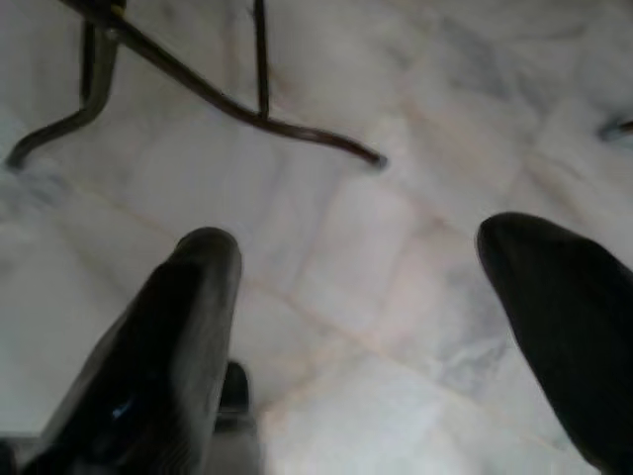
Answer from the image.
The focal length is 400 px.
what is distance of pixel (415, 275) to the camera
About 681 mm from the camera.
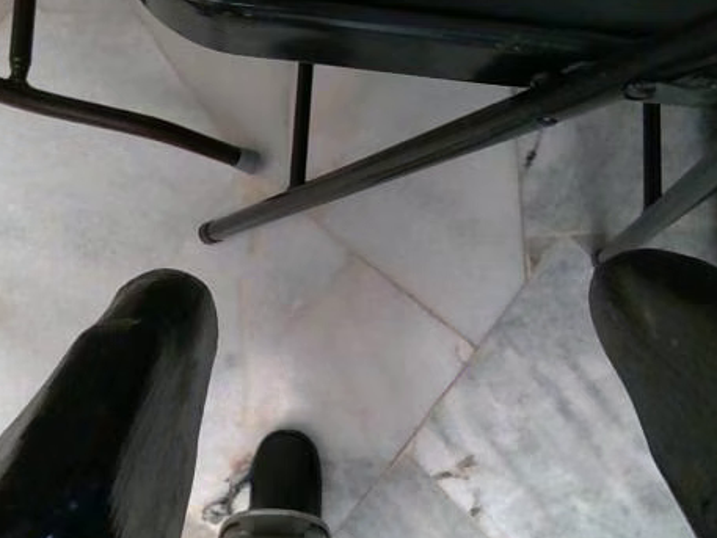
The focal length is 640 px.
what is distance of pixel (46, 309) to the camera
About 639 mm from the camera.
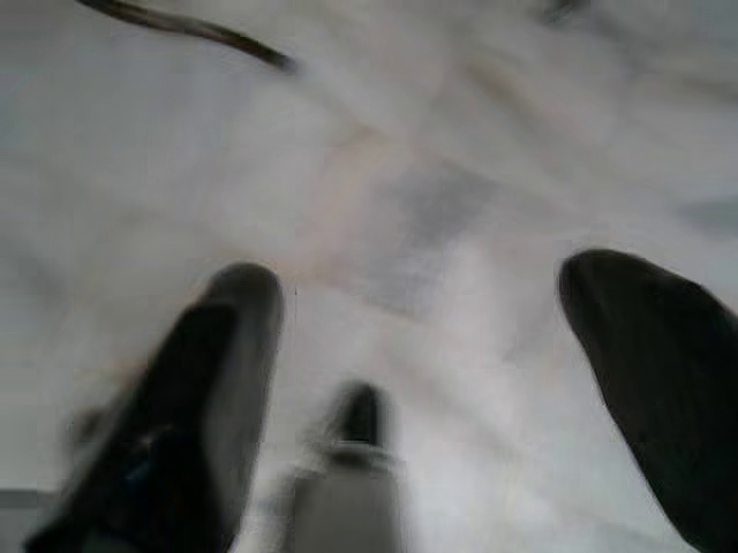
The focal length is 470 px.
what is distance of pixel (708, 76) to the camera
About 846 mm from the camera.
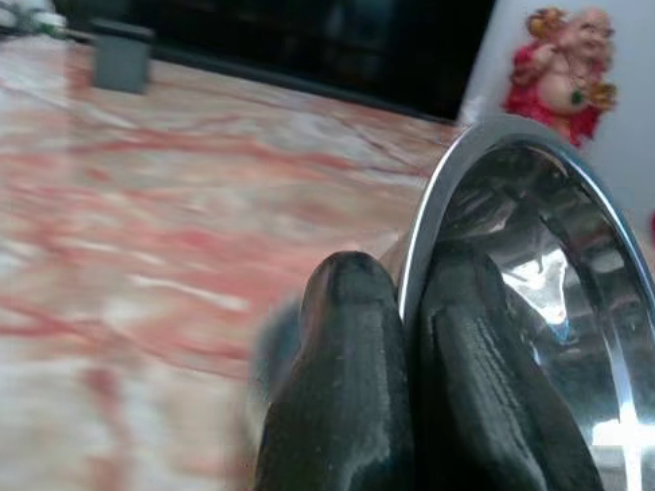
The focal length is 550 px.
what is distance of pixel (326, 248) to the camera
About 443 mm from the camera.
